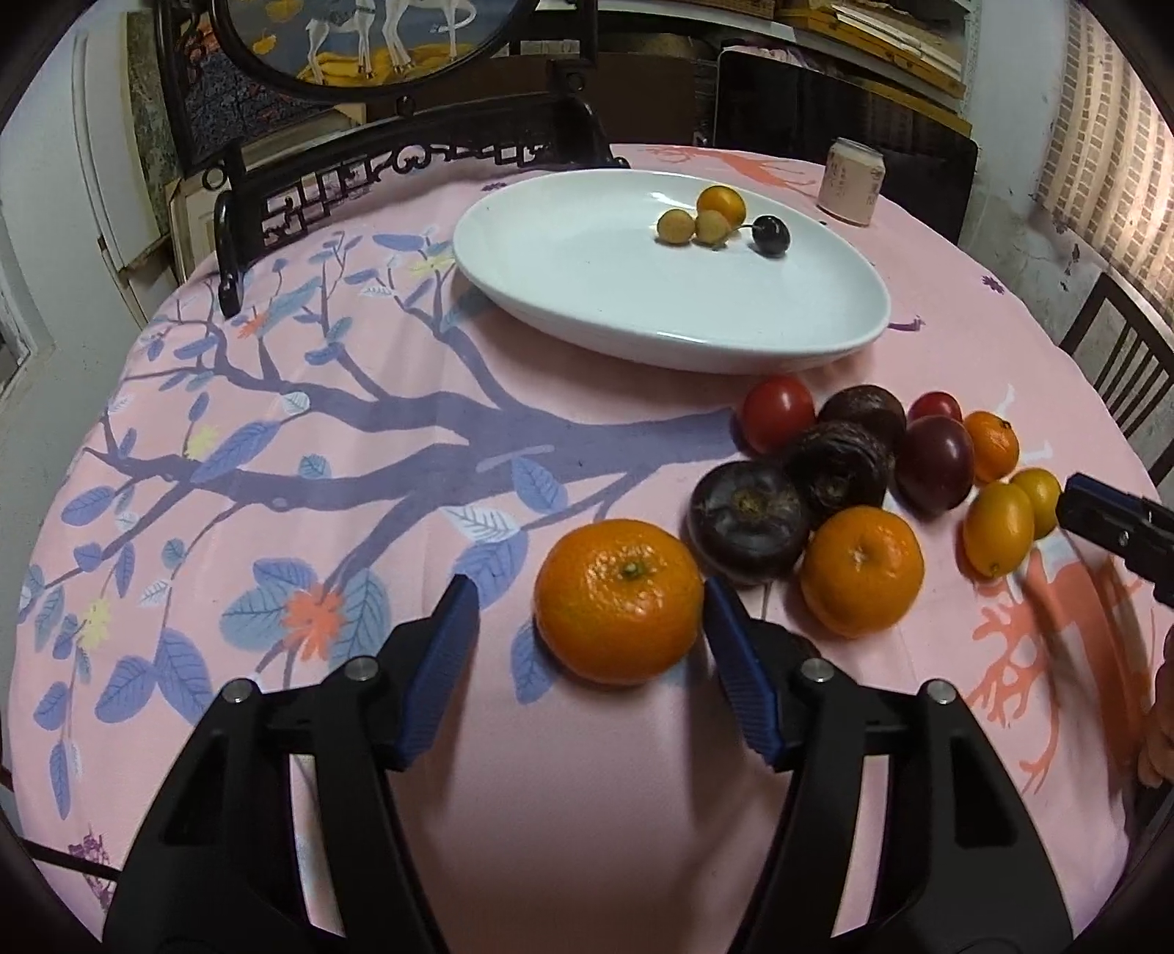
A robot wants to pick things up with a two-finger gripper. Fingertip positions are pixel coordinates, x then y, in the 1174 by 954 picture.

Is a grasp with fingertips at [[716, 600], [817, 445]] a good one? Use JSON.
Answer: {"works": false, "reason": "blocked"}

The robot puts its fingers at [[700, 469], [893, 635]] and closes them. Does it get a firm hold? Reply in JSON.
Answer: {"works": true}

